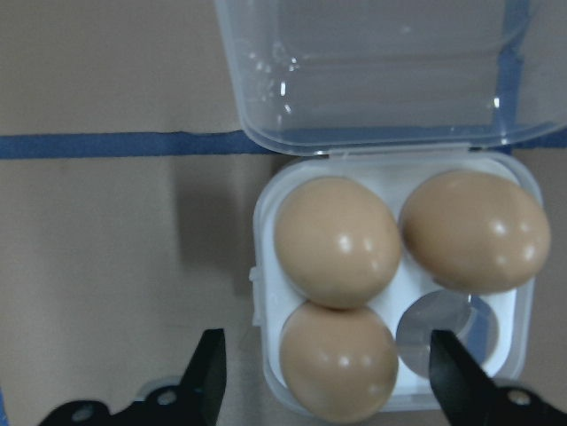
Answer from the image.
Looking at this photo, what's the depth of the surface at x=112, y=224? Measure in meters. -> 0.183 meters.
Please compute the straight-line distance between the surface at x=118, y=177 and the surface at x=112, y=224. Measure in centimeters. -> That's roughly 2.2 centimeters.
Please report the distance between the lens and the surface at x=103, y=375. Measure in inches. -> It's about 7.9 inches away.
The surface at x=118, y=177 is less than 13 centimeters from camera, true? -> no
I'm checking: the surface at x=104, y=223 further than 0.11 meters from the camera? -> yes
